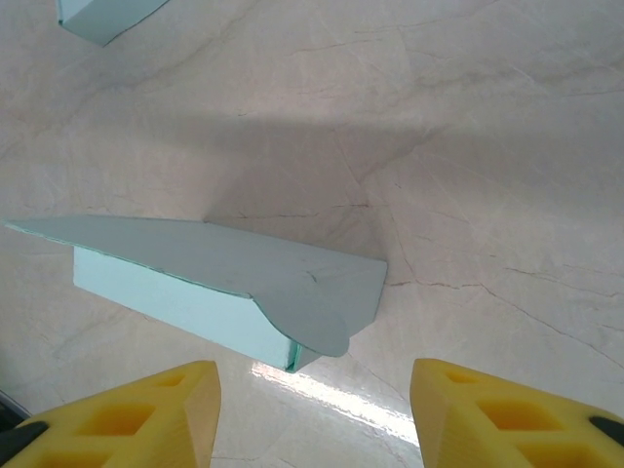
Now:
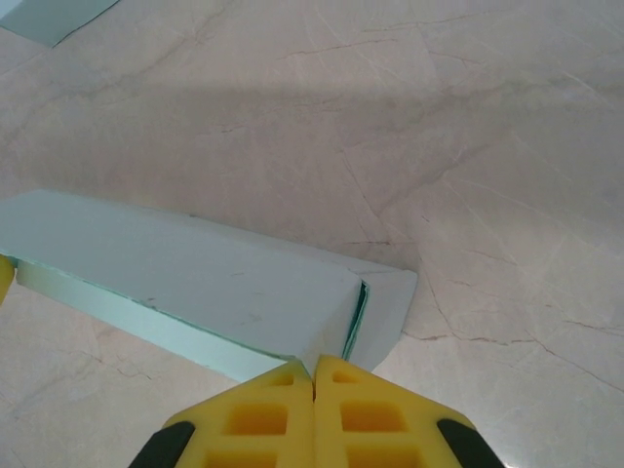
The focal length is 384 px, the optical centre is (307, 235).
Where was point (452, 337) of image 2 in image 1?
[415, 283]
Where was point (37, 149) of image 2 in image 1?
[86, 131]
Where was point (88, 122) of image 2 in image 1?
[129, 108]
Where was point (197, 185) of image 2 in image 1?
[216, 160]
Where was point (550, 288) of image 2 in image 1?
[494, 241]
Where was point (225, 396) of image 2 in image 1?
on the gripper
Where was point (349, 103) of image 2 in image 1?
[341, 91]
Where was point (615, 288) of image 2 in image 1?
[544, 240]
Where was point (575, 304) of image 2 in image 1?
[513, 254]
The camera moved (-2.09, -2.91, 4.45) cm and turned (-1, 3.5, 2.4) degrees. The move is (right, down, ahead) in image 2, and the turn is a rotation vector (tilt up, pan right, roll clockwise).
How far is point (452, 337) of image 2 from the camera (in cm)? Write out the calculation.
In image 1: (415, 283)
Lens distortion: small
Without the rotation = (415, 283) rotated by (1, -3.5, -2.4) degrees = (392, 272)
Disparity in y = 272 − 337 = -65 px
Pixels from centre = 272 − 235 = 37 px
Depth = (focal length × move down − pixels from centre × move ahead) / disparity = (384 × (-2.91) − 37 × 4.45) / (-65) = (-1117.44 − 164.65) / (-65) = -1282.09 / (-65) = 19.7 cm
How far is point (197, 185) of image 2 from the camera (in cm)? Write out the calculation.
In image 1: (216, 160)
Lens distortion: small
Without the rotation = (216, 160) rotated by (1, -3.5, -2.4) degrees = (187, 156)
Disparity in y = 156 − 185 = -29 px
Pixels from centre = 156 − 235 = -79 px
Depth = (focal length × move down − pixels from centre × move ahead) / disparity = (384 × (-2.91) − (-79) × 4.45) / (-29) = (-1117.44 − (-351.55)) / (-29) = -765.89 / (-29) = 26.4 cm
